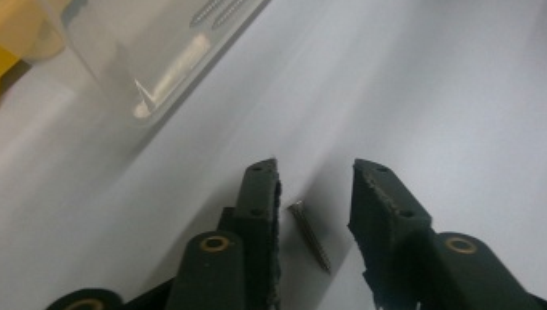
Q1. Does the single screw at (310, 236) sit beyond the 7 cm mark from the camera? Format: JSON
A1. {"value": true}

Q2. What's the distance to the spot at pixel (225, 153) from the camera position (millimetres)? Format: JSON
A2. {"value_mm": 126}

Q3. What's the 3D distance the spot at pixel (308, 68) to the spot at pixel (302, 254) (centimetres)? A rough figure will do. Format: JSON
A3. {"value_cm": 7}

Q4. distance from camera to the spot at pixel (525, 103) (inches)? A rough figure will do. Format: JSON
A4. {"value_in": 6}

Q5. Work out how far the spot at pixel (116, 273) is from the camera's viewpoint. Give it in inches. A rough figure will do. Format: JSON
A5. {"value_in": 4}

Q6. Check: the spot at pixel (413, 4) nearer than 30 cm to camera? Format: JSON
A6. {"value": true}

